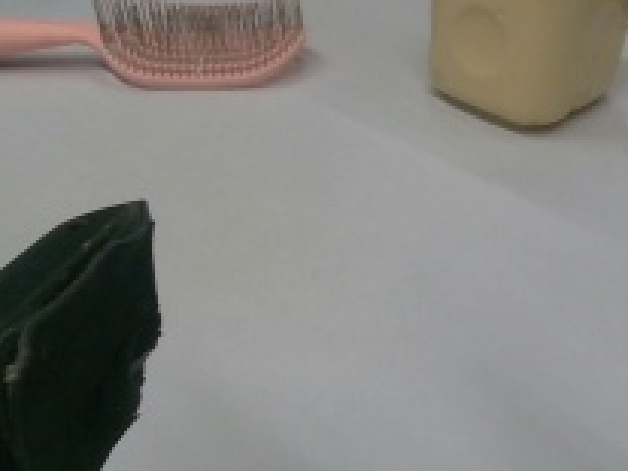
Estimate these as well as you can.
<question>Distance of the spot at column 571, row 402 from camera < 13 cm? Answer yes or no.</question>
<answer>No.</answer>
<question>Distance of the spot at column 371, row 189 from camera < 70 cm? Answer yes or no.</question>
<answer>Yes.</answer>
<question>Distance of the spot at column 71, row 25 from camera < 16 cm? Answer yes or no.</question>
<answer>No.</answer>
